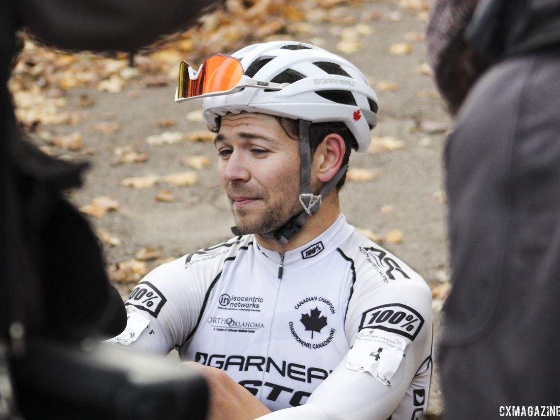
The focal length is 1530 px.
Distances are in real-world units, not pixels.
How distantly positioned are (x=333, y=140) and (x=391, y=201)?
721 centimetres

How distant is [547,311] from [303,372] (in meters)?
4.02

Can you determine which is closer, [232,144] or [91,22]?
[91,22]

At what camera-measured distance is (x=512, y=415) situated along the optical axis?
2.83m

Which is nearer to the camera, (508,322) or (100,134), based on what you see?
(508,322)

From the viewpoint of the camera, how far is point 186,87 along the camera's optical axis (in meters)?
7.30

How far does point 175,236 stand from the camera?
13.7 meters

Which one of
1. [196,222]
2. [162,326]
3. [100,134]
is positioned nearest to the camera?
[162,326]

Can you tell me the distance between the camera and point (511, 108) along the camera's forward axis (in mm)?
2745

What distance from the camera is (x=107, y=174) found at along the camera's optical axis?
52.9 ft

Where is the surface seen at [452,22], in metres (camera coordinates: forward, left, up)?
(3.14, -0.36, 0.39)

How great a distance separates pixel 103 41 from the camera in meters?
2.98

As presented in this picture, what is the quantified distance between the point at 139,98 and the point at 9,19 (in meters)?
16.7

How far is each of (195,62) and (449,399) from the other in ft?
55.9

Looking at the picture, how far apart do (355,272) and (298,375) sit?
24.1 inches

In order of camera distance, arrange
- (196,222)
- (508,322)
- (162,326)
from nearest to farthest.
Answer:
(508,322)
(162,326)
(196,222)

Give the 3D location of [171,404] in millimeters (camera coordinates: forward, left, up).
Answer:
(2932, 208, -375)

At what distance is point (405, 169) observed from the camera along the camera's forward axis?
15665mm

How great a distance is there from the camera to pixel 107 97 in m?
19.8

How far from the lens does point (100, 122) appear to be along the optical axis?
18377 mm

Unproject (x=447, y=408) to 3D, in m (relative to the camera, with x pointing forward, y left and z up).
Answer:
(3.02, -0.33, -0.39)

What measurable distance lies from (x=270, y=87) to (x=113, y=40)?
408 centimetres
